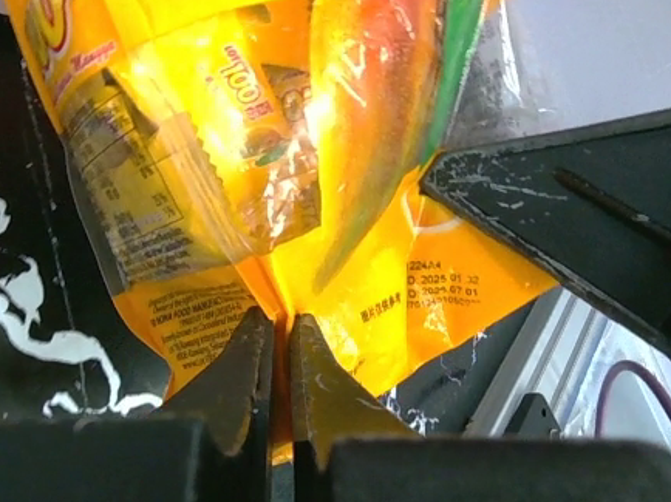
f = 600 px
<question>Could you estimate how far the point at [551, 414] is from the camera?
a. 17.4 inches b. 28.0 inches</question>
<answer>a</answer>
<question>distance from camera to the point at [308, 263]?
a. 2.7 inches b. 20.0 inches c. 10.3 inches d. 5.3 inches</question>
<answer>d</answer>
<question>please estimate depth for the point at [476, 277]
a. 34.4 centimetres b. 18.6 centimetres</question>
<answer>b</answer>
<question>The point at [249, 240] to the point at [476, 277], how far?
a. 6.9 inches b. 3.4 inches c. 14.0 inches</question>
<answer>b</answer>
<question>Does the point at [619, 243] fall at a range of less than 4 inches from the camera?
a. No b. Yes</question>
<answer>a</answer>
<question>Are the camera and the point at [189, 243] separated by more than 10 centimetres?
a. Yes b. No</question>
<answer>a</answer>
